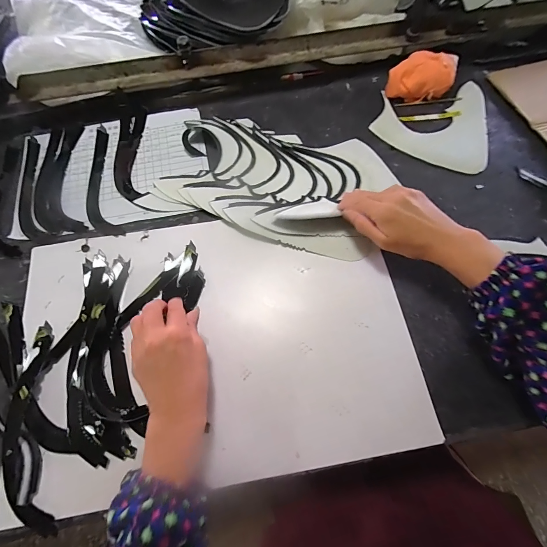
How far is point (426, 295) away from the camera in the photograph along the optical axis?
15.04 inches

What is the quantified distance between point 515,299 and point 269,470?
0.293 meters

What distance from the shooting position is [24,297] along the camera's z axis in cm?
39.8

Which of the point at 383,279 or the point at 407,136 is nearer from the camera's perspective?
the point at 383,279

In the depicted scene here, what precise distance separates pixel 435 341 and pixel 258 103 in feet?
1.533

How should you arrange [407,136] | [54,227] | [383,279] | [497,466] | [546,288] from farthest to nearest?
1. [497,466]
2. [407,136]
3. [54,227]
4. [383,279]
5. [546,288]

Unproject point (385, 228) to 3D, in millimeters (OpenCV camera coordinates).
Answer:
(127, -51, 346)

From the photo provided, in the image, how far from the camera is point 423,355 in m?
0.355

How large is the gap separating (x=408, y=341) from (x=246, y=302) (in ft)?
0.661

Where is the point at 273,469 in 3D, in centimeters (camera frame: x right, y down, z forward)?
(0.0, 20.2, 31.3)

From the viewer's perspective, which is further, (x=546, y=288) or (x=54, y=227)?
(x=54, y=227)

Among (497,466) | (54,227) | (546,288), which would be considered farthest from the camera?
(497,466)

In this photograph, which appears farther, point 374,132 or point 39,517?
point 374,132

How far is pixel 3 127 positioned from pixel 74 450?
519mm

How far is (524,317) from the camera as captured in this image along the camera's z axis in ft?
0.954

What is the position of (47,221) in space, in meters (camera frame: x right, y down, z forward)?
(-0.328, -0.076, 0.443)

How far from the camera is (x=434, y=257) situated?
0.332 m

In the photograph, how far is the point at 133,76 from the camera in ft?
1.630

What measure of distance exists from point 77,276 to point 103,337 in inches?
3.73

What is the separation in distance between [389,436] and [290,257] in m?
0.233

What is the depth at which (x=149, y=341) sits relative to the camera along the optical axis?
29.0 cm

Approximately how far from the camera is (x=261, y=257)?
16.11 inches

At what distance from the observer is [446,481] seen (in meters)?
0.421
